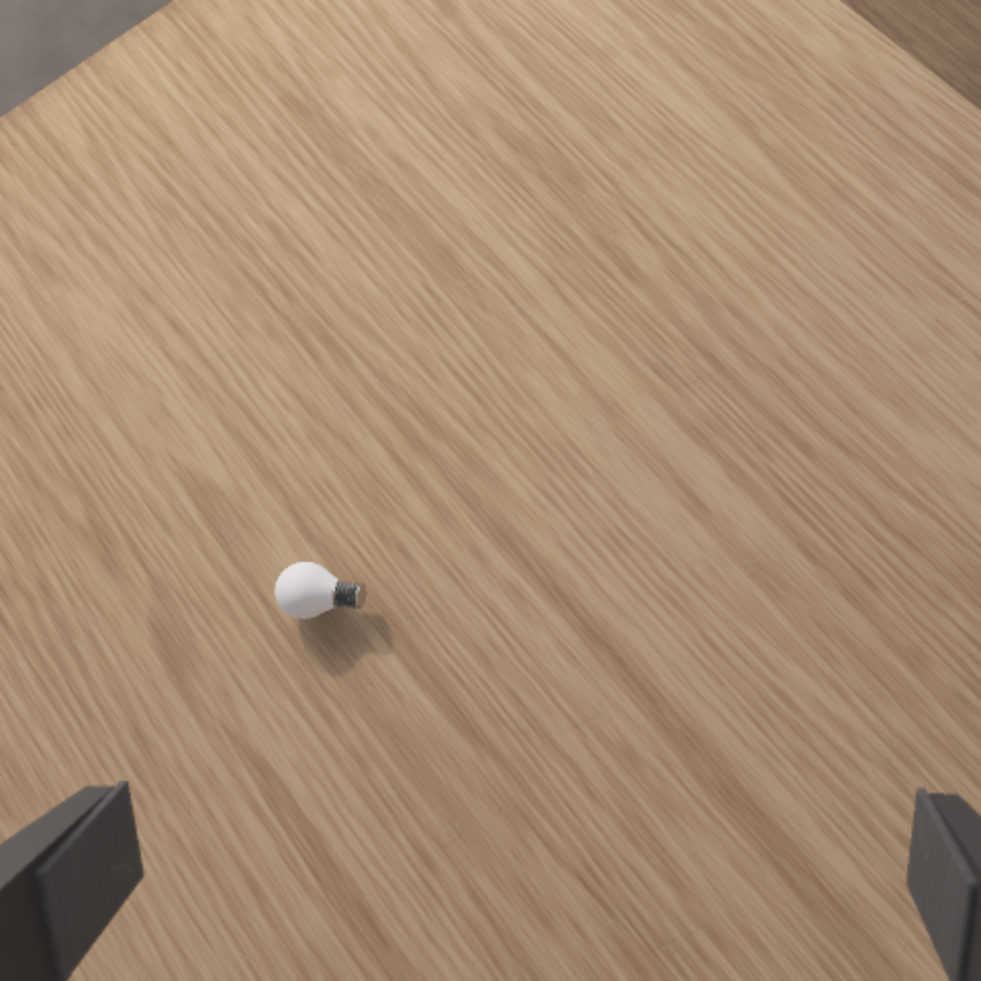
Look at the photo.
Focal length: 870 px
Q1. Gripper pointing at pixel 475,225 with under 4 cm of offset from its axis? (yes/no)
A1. No

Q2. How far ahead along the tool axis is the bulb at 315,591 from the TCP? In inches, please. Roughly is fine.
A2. 11 in from the fingertips.

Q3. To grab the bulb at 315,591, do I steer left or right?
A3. Left for the bulb at 315,591.

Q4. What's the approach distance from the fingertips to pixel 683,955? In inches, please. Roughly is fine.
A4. Around 8 in forward.

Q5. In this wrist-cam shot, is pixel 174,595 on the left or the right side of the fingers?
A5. Left, that's it.

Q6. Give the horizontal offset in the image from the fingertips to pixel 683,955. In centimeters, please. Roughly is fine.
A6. My estimate is 4 cm right.

